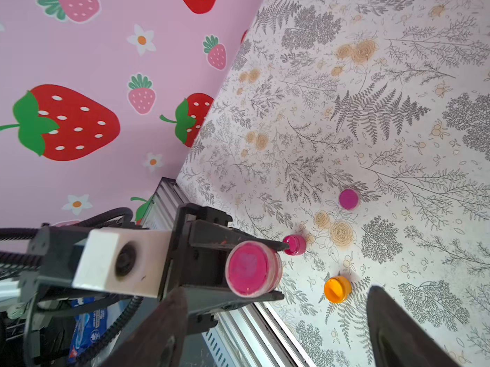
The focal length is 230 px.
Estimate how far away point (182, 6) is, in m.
0.586
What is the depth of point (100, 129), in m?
0.586
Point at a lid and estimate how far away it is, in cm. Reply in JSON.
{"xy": [250, 272], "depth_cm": 15.0}
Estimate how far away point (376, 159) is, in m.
0.378
